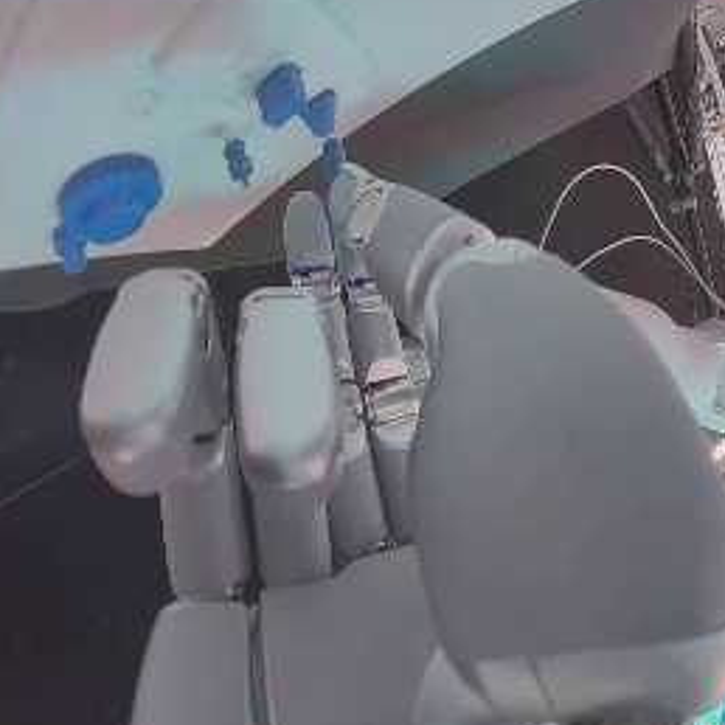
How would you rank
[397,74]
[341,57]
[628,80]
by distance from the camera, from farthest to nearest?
1. [628,80]
2. [397,74]
3. [341,57]

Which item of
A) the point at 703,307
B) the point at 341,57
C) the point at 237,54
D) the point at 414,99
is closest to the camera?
the point at 237,54

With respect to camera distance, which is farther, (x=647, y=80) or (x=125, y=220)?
(x=647, y=80)

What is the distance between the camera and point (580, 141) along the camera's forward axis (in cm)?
52.6

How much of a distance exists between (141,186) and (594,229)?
639mm

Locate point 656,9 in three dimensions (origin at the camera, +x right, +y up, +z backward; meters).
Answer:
(0.249, 0.256, -0.207)

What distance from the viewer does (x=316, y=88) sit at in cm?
19.5

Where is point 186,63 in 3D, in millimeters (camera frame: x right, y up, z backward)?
(-83, 101, -141)

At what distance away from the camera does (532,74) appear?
0.937ft

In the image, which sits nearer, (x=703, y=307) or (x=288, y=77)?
(x=288, y=77)

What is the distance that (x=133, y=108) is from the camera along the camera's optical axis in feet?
0.496

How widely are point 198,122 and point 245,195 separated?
0.118 meters

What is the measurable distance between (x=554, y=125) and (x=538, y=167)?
0.085 meters

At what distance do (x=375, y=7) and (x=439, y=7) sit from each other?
39mm

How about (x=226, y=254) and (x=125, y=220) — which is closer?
(x=125, y=220)

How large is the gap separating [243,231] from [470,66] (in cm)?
25.8

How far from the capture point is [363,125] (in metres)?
0.276

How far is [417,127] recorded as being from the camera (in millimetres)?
323

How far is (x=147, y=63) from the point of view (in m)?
0.131

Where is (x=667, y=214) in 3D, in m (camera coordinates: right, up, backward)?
(0.528, 0.204, -0.496)

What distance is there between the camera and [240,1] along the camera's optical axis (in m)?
0.122

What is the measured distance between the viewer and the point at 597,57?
28.1cm

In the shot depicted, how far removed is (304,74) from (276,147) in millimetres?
77
